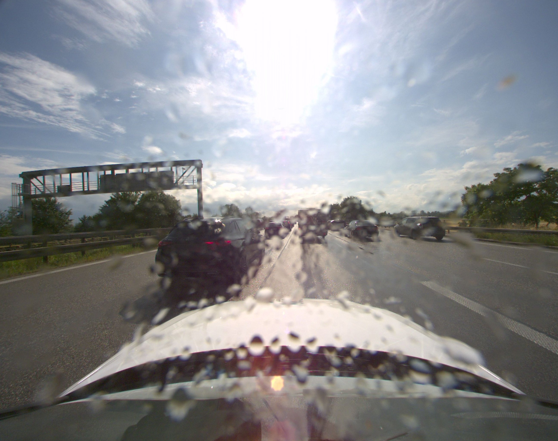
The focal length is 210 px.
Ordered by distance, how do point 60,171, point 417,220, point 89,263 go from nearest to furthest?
point 89,263 < point 417,220 < point 60,171

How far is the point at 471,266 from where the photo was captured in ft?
20.7

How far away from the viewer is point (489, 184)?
21.8m

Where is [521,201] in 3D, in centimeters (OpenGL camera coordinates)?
(2162, 159, -1891)

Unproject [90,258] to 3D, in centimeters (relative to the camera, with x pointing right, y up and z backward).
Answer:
(-801, -161, -868)

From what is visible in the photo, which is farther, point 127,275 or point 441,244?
point 441,244

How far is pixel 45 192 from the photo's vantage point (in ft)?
75.3

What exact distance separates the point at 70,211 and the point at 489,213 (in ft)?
201

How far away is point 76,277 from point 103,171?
2180cm

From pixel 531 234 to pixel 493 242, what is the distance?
1.51m

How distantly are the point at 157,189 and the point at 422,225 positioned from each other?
24.0m

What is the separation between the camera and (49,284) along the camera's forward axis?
536cm

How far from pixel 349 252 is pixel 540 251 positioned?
775 cm

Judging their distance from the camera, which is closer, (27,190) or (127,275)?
(127,275)

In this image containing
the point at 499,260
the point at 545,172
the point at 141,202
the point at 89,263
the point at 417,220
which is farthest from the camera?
the point at 141,202

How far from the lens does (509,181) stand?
19.7 meters

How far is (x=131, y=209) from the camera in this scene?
133ft

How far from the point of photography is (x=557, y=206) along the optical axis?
20595mm

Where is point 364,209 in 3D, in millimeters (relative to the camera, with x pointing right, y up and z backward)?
(25683, 2952, -65891)

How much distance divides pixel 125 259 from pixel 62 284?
3687 millimetres

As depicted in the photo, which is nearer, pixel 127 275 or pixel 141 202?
pixel 127 275

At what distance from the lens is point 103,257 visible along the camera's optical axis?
9150 millimetres

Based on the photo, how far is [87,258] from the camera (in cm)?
865
